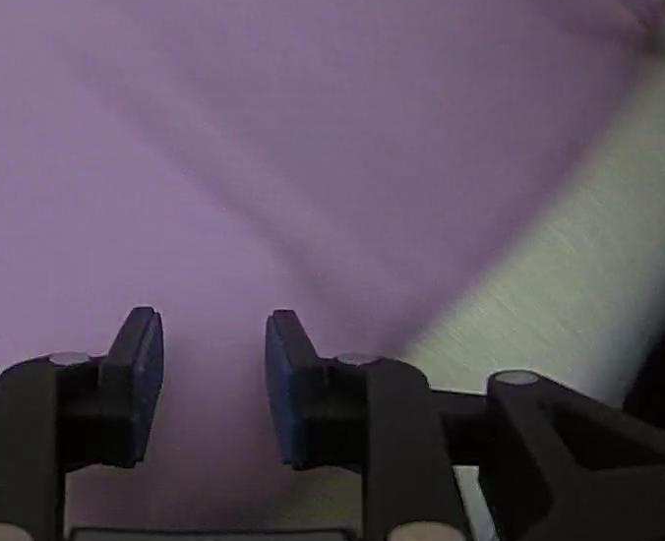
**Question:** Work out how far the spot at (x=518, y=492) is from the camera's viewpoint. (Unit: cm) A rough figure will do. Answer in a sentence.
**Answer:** The estimated depth of the spot at (x=518, y=492) from the camera is 8 cm.

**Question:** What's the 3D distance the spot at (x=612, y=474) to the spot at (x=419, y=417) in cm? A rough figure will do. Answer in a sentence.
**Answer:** As the crow flies, the spot at (x=612, y=474) to the spot at (x=419, y=417) is 3 cm.

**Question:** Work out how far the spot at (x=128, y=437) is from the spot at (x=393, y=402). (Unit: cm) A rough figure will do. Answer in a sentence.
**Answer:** The distance from the spot at (x=128, y=437) to the spot at (x=393, y=402) is 4 cm.

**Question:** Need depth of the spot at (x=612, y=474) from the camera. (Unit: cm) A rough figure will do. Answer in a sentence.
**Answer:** The photo places the spot at (x=612, y=474) at a depth of 8 cm.

